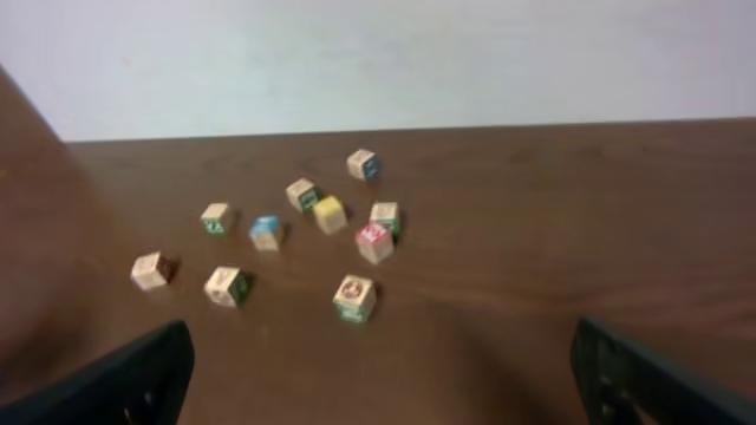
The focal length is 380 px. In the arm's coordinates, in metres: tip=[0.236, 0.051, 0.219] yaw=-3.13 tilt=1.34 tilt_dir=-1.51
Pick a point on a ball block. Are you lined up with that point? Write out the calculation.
Ball block: pixel (373, 235)
Where the gripper would land, going straight down: below the picture
Gap right in the picture ≈ -0.043 m
Gap up in the picture ≈ 0.263 m
Picture right, in the arm's axes = (cos(yaw), sin(yaw)) = (cos(-3.13), sin(-3.13)) = (-1.000, -0.012)
Picture up, in the arm's axes = (-sin(yaw), cos(yaw)) = (0.012, -1.000)
Move = gap right · picture right + gap up · picture up = -0.043 · (-1.000, -0.012) + 0.263 · (0.012, -1.000) = (0.046, -0.262) m
Goal = tip + move = (0.236, 0.051) + (0.046, -0.262) = (0.282, -0.211) m
Length of the move = √(0.046² + (-0.262)²) = 0.266 m
Lined up (within 0.02 m)? 0.266 ≥ 0.02, so no
